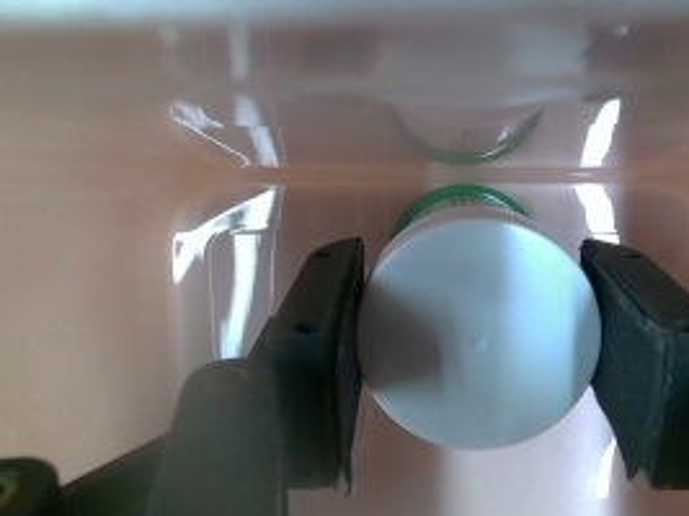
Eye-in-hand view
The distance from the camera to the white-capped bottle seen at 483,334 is 3.3 in.
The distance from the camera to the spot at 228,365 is 2.9 in.
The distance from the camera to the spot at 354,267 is 3.7 in.
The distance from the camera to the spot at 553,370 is 3.3 in.
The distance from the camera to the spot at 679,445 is 2.7 in.
